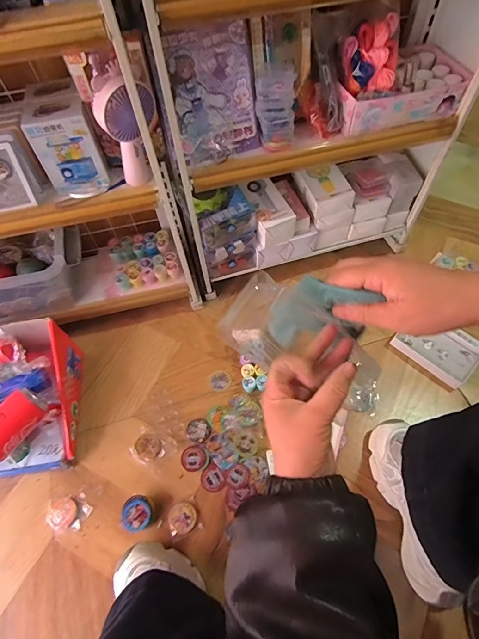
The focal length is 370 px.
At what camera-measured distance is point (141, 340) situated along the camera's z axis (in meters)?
0.802

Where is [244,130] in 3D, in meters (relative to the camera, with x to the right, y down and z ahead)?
(0.008, -0.297, 0.576)

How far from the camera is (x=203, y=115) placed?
54.5 centimetres

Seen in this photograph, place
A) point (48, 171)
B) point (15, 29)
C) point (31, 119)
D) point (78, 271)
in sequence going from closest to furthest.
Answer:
point (15, 29) < point (31, 119) < point (48, 171) < point (78, 271)

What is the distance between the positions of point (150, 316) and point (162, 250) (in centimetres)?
14.7

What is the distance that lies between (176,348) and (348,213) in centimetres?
45.4

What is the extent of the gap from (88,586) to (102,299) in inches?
19.41

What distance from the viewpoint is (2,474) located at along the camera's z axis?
0.638 m

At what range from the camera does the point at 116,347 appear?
79.9cm

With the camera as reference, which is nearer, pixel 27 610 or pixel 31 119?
pixel 31 119

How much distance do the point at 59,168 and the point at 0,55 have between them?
0.161 metres

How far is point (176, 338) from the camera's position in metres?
0.789

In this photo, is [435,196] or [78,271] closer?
[78,271]

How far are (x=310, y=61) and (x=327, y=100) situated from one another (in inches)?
2.43

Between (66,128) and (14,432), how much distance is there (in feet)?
1.505

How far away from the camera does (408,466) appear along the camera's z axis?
558 millimetres

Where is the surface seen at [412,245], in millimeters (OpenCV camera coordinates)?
(420, -180, 890)

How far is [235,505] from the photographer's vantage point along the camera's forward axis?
638mm

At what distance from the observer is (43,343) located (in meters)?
0.674

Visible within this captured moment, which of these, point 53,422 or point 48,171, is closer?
point 48,171

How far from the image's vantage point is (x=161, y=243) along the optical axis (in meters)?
0.780

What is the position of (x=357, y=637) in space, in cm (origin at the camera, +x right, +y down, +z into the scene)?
(8.0, 21.4, 24.8)

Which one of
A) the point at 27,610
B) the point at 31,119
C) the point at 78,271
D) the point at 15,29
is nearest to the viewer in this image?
the point at 15,29
